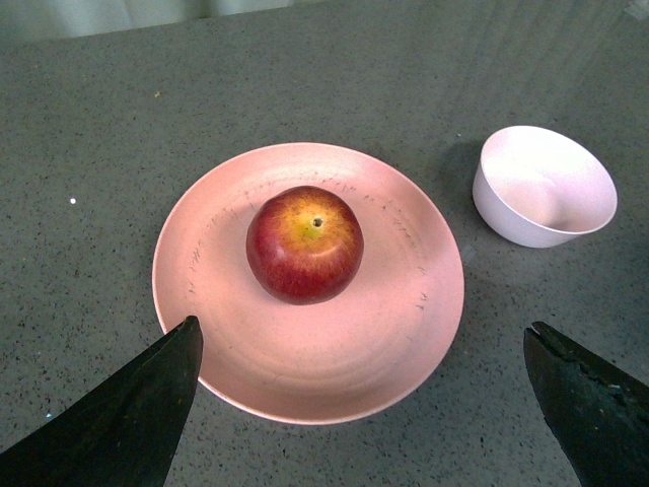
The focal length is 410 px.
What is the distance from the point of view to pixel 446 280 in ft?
0.97

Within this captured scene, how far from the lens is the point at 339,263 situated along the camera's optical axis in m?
0.25

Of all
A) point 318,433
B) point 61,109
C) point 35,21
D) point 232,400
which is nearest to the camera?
point 232,400

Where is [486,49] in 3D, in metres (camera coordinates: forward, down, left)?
(0.512, -0.255, -0.207)

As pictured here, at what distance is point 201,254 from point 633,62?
611 millimetres

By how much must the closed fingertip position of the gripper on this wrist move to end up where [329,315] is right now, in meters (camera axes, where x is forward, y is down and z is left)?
(0.191, 0.026, 0.005)

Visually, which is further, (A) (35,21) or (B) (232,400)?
(A) (35,21)

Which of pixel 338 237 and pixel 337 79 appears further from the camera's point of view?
pixel 337 79

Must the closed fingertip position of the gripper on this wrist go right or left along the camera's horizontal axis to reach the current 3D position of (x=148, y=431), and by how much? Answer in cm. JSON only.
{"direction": "left", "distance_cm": 4.2}

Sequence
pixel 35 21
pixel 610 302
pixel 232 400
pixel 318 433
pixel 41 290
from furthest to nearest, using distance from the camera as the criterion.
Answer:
pixel 35 21
pixel 610 302
pixel 41 290
pixel 318 433
pixel 232 400

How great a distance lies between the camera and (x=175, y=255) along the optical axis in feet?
0.95

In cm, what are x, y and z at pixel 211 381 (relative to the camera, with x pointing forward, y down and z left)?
(23.9, 7.8, 6.6)

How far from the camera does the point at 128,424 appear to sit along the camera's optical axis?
7.0 cm

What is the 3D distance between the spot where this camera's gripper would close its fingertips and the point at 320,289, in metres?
0.15

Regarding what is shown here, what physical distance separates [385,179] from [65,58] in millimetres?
356

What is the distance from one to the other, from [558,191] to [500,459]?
0.25 meters

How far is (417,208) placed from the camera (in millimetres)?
332

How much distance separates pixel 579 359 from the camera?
8.2cm

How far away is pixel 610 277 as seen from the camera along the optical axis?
34.5cm

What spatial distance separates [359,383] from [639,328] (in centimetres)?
23.7

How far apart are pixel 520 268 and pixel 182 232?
27.4cm

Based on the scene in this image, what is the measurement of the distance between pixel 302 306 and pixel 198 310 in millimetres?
73

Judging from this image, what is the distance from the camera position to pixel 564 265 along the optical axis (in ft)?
1.14

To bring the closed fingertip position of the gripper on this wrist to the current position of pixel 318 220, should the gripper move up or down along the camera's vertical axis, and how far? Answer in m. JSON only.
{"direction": "up", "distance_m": 0.039}

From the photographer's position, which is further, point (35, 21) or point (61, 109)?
point (35, 21)

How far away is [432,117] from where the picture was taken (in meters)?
0.43

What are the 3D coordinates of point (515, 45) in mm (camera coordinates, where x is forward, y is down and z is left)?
(526, -268, -252)
